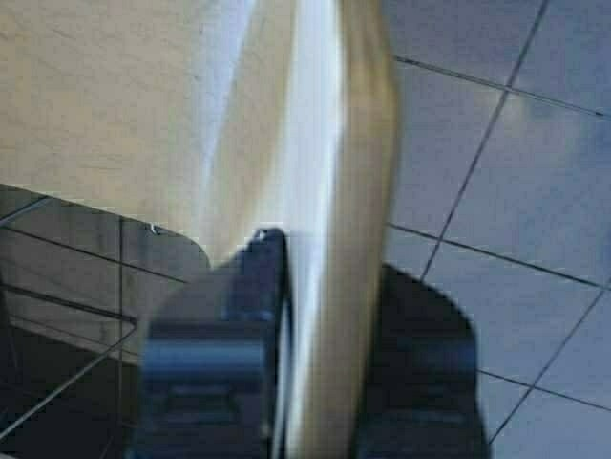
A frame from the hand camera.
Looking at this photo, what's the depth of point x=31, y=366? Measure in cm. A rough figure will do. I'd estimate 147 cm.
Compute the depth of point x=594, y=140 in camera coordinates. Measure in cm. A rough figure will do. Looks like 92 cm.
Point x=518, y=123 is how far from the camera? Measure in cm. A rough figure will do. Roughly 92 cm from the viewpoint.
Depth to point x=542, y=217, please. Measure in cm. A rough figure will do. 101 cm.
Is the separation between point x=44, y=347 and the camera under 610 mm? no
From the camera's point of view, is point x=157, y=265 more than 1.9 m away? no
